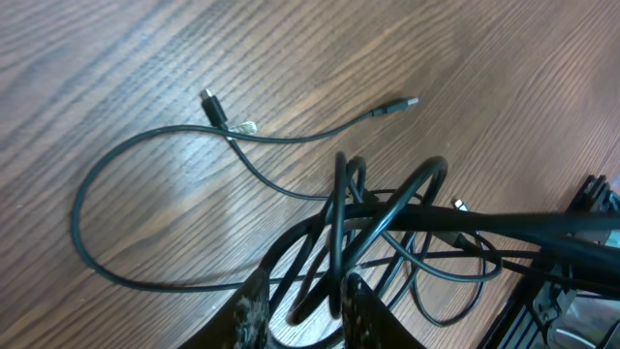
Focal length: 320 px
1. how far r the fingers from the small plug at (211,107)
Answer in m. Answer in JSON.
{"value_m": 0.182}
